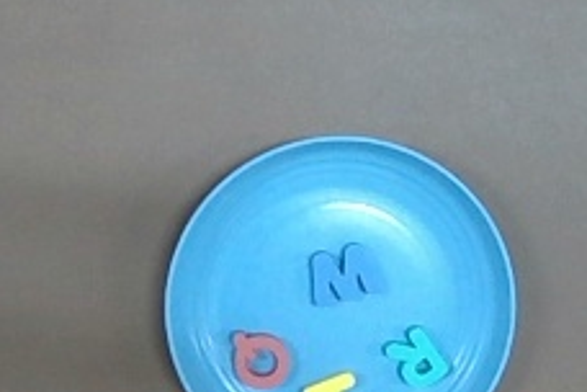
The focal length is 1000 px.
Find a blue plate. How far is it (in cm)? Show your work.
Position in the image: (343, 292)
Edge pixels: (166, 308), (513, 308)
Apparent size = 513 - 166 = 347 px
True size ≈ 19.6 cm
Depth = focal length · true size / apparent size = 1000 · 19.6 / 347 = 56.5 cm
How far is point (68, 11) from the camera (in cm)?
55.5
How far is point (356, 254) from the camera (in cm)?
57.2
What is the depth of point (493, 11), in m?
0.557
